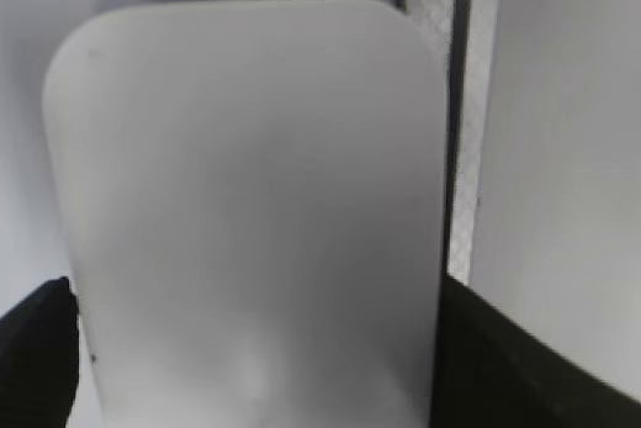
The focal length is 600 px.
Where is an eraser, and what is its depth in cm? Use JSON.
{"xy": [247, 234], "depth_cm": 9.6}
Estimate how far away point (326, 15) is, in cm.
8.6
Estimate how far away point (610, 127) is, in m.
0.129
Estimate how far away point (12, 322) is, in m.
0.097
